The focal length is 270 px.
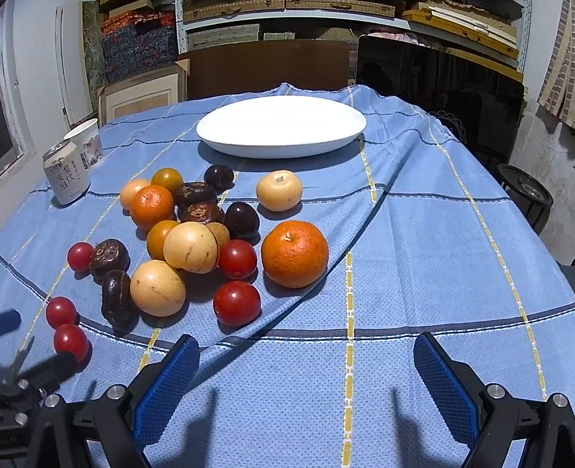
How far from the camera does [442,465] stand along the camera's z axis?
86 millimetres

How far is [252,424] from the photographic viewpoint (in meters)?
0.12

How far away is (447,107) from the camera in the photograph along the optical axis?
3.530 feet

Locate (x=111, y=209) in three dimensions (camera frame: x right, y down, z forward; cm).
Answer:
(-22.5, -3.7, 28.3)

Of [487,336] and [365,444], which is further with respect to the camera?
[487,336]

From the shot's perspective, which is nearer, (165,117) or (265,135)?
(265,135)

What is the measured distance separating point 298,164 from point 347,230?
141mm

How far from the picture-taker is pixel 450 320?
0.16 meters

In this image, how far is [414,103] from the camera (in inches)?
43.63

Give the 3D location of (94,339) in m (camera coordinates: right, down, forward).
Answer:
(-0.156, 0.077, 0.157)

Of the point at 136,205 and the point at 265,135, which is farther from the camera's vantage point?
the point at 265,135

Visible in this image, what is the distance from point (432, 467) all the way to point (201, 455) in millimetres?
131

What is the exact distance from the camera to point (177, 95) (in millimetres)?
1207

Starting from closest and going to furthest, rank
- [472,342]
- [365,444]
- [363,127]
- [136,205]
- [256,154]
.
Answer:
[365,444]
[472,342]
[136,205]
[256,154]
[363,127]

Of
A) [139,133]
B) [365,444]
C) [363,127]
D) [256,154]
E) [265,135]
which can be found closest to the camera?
[365,444]

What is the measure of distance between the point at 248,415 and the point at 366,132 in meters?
0.43

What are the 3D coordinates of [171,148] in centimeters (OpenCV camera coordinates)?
(-19.5, -14.6, 40.1)

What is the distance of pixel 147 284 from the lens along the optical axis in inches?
6.13

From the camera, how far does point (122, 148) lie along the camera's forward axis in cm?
43.7

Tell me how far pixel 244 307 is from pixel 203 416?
0.238 feet

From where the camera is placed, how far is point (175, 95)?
3.958 feet

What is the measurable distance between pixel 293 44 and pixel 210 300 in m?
1.35

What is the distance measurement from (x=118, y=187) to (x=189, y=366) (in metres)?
0.33
